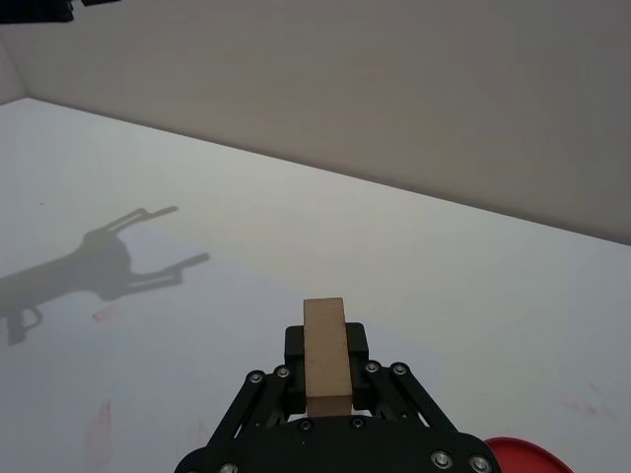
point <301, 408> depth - 14.2 centimeters.
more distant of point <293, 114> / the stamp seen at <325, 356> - Point <293, 114>.
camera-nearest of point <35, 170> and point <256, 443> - Point <256, 443>.
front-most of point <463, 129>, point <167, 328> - Point <167, 328>.
